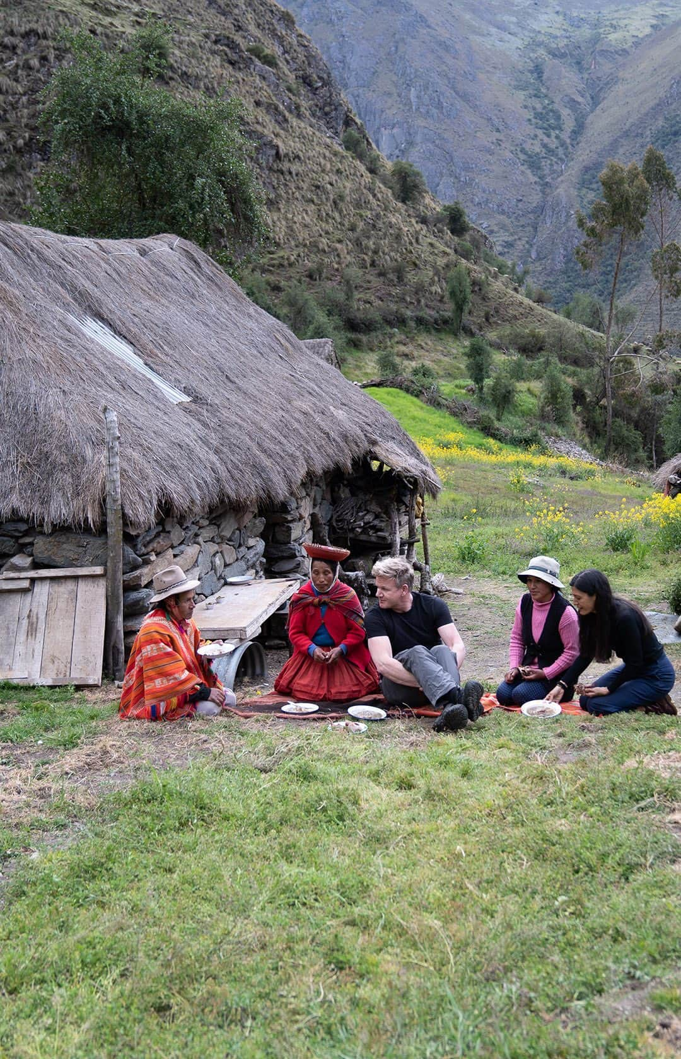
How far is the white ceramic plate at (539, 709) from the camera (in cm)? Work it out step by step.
Endpoints: (520, 709), (562, 709)
Physical size ≈ 25.3 cm
Size in pixels = 562 - 520 = 42 px
Focal length ≈ 810 px
Distance = focal length × physical size / size in pixels = 810 × 25.3 / 42 = 487.9 cm
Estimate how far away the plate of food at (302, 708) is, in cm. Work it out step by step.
Endpoints: (281, 708), (318, 709)
Physical size ≈ 23.9 cm
Size in pixels = √((318 - 281)² + (709 - 708)²) = 37 px
Distance = focal length × physical size / size in pixels = 810 × 23.9 / 37 = 523.2 cm
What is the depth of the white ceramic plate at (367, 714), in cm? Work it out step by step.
Endpoints: (347, 712), (386, 713)
Physical size ≈ 23.9 cm
Size in pixels = √((386 - 347)² + (713 - 712)²) = 39 px
Distance = focal length × physical size / size in pixels = 810 × 23.9 / 39 = 496.4 cm
